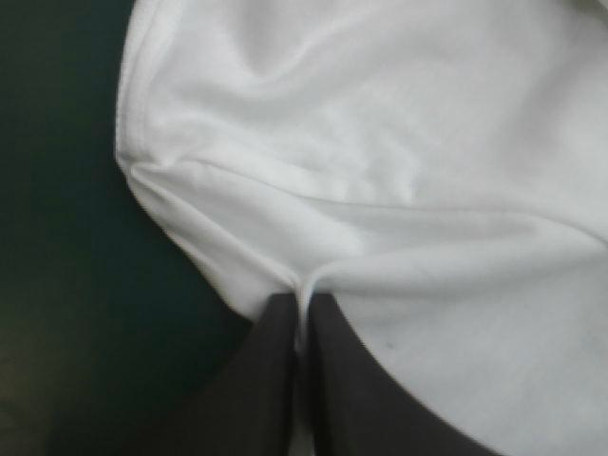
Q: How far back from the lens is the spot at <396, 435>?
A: 6.2 centimetres
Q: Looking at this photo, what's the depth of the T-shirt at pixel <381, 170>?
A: 12.8 centimetres
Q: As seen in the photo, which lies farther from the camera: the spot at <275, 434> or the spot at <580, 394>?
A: The spot at <580, 394>
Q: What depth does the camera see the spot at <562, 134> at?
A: 13.8 centimetres
